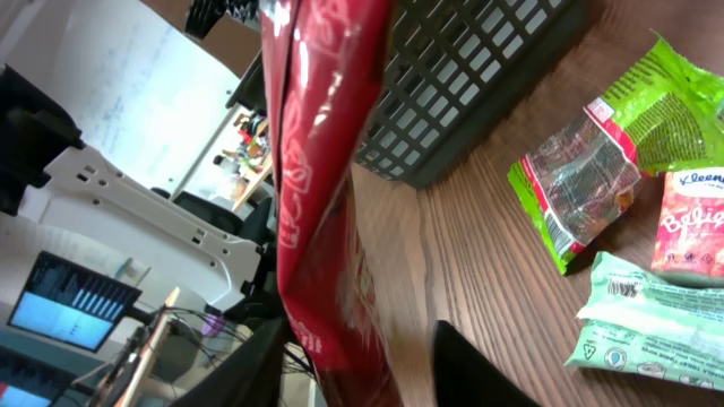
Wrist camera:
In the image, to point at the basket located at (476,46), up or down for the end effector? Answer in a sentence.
To face the basket head-on, the arm should shift in its camera frame up.

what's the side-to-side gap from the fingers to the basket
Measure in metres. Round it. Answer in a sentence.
The left/right displacement of the basket relative to the tool tip is 0.14 metres to the right.

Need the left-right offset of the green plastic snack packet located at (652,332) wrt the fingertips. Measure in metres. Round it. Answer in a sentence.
I need to move sideways to line up with the green plastic snack packet located at (652,332), and the move is 0.16 metres to the right.

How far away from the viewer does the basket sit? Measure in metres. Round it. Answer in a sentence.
The distance from the camera to the basket comes out to 0.43 metres.

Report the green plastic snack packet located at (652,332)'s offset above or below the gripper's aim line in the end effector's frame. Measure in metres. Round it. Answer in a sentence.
For the arm to point straight at the green plastic snack packet located at (652,332), its up/down shift in the gripper frame is 0.08 metres down.

